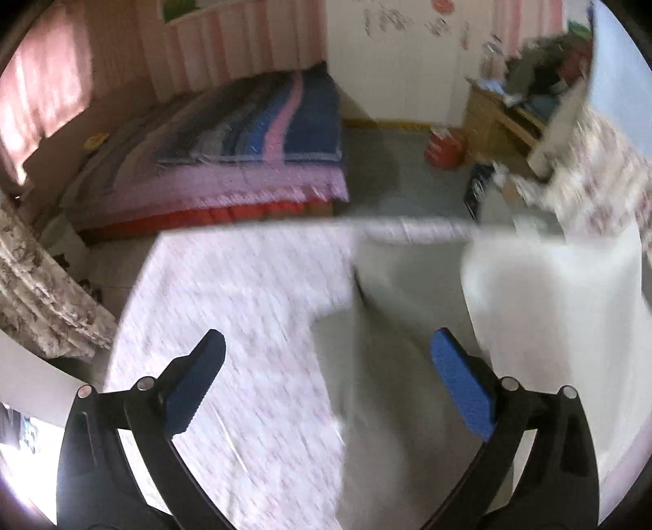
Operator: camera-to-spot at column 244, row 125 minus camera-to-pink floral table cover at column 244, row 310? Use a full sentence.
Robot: The additional distance from the camera to the spot at column 244, row 125, beyond the pink floral table cover at column 244, row 310, is 81.1 centimeters.
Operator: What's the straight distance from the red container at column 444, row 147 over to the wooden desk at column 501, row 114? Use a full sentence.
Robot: As the crow flies, the red container at column 444, row 147 to the wooden desk at column 501, row 114 is 54.9 centimeters.
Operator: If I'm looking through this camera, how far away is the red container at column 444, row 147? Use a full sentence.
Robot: The red container at column 444, row 147 is at a depth of 158.4 centimeters.
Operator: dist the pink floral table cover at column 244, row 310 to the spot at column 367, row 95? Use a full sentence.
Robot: The actual distance between the pink floral table cover at column 244, row 310 and the spot at column 367, row 95 is close to 234.7 centimeters.
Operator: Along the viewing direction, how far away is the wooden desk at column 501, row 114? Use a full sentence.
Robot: The wooden desk at column 501, row 114 lies at roughly 108.6 centimeters from the camera.
